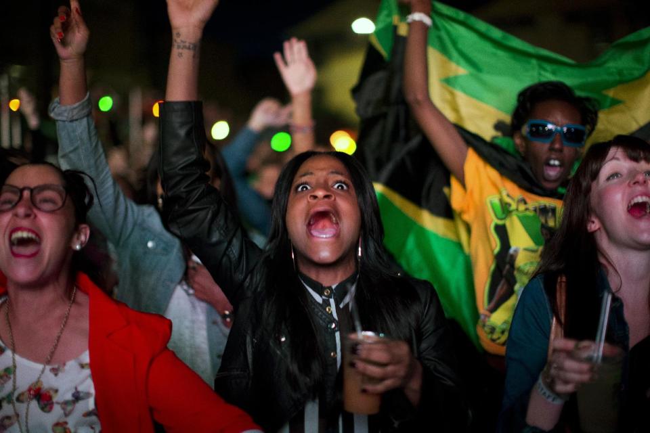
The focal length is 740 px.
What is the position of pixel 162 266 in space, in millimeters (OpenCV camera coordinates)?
(-651, 199, 2979)

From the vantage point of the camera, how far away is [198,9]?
259 centimetres

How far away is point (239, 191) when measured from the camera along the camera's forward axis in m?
3.86

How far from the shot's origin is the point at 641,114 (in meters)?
3.64

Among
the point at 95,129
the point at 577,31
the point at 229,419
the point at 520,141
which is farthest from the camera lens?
the point at 577,31

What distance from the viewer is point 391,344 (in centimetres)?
179

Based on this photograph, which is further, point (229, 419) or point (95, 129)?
point (95, 129)

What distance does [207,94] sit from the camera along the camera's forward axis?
7621 millimetres

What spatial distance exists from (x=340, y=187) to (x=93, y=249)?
3.09 ft

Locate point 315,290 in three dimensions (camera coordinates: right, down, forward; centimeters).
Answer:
(-3, 22, 224)

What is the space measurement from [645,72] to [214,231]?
7.85 feet

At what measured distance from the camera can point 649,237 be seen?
216cm

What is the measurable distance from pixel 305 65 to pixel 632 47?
1.63m

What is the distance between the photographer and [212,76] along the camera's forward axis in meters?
7.64

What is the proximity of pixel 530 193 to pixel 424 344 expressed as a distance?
1253 millimetres

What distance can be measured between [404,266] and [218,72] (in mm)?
4579

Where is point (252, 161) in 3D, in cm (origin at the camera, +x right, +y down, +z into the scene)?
(-54, -41, 559)

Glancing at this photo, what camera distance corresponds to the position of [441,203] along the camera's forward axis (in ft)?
11.9

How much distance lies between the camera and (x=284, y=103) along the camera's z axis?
8.11 metres

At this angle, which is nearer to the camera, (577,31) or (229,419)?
(229,419)

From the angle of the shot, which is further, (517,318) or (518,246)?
(518,246)

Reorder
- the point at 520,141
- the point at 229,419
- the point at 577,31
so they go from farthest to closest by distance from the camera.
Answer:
the point at 577,31, the point at 520,141, the point at 229,419

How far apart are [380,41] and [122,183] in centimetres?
157
